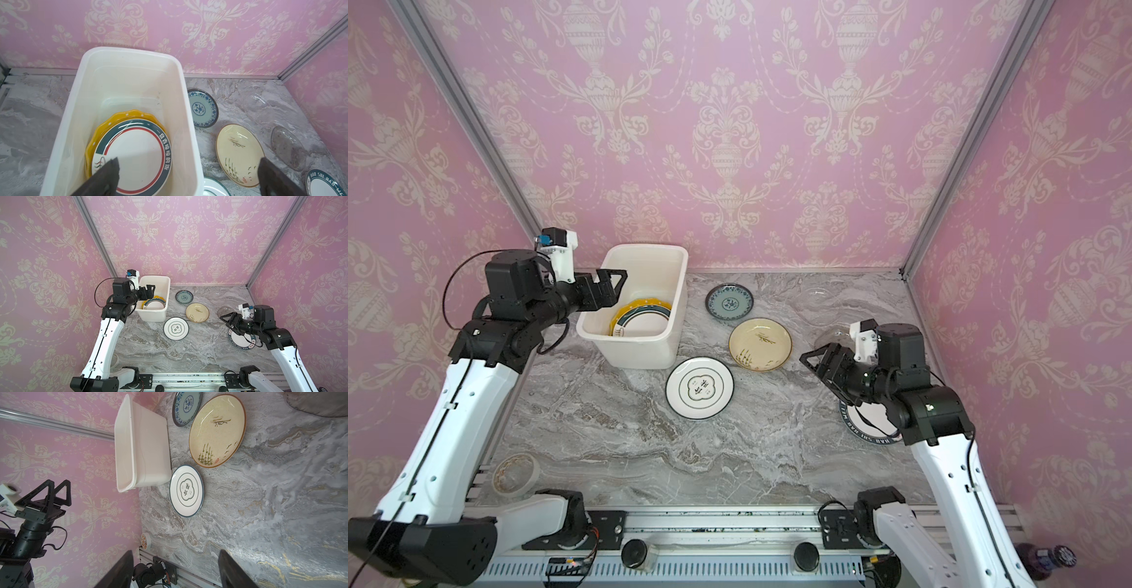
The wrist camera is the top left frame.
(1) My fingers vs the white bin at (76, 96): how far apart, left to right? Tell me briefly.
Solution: For the white bin at (76, 96): 8.2 inches left.
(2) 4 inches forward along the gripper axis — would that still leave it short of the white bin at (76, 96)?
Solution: yes
